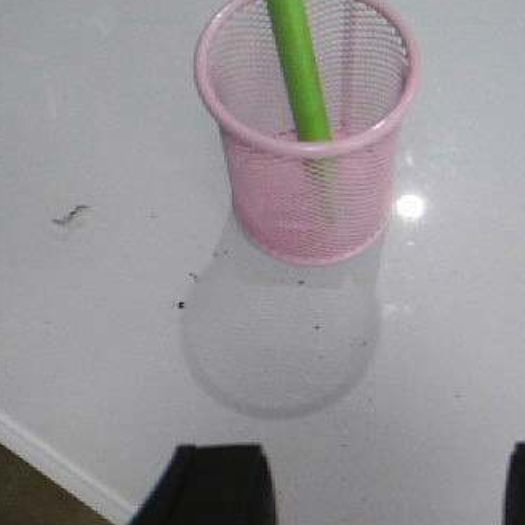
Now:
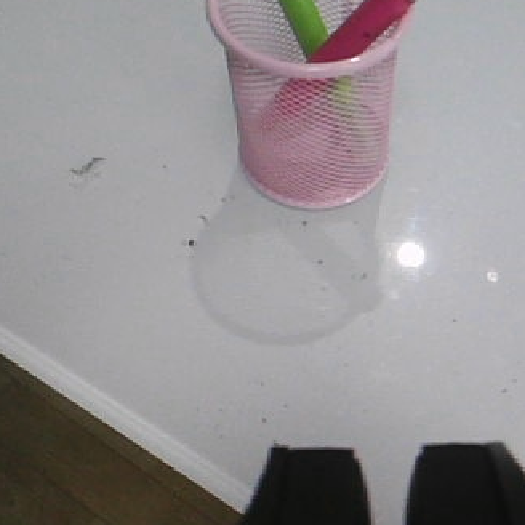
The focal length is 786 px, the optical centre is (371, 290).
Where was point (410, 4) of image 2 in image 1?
[415, 68]
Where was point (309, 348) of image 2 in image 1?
[305, 425]
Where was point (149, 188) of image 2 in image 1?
[136, 240]
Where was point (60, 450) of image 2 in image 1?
hidden
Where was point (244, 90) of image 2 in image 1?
[236, 158]
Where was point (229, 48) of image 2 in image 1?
[220, 121]
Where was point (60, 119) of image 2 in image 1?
[40, 159]
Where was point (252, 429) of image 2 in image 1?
hidden
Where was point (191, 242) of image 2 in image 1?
[180, 304]
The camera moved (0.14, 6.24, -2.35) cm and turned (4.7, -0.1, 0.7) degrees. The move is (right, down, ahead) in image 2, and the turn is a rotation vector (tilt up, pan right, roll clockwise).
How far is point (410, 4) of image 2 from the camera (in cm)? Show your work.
Same point in image 1: (415, 68)
Lens distortion: small
Corrected for the turn = (415, 68) rotated by (-4.7, 0.1, -0.7) degrees = (413, 136)
Parallax in y = 136 - 4 = 132 px
Pixels from centre = 136 - 290 = -154 px
Depth = (focal length * move down - pixels from centre * move ahead) / parallax = (786 * 6.24 - (-154) * (-2.35)) / 132 = (4904.64 - 361.9) / 132 = 4542.74 / 132 = 34.4 cm
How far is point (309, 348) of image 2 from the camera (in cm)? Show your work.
Same point in image 1: (305, 425)
Lens distortion: small
Corrected for the turn = (305, 425) rotated by (-4.7, 0.1, -0.7) degrees = (307, 493)
Parallax in y = 493 - 348 = 145 px
Pixels from centre = 493 - 290 = 203 px
Depth = (focal length * move down - pixels from centre * move ahead) / parallax = (786 * 6.24 - 203 * (-2.35)) / 145 = (4904.64 - (-477.05)) / 145 = 5381.69 / 145 = 37.1 cm
